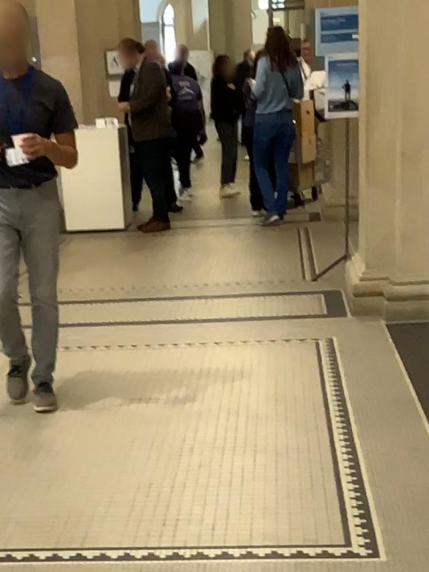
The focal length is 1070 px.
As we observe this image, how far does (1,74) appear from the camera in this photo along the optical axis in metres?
4.84

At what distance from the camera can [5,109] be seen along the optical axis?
15.8ft

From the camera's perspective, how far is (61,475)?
161 inches

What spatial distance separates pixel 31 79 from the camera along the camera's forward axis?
4.87 metres

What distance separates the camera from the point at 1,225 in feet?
16.0

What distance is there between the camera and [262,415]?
469 cm

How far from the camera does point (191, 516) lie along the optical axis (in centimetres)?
367
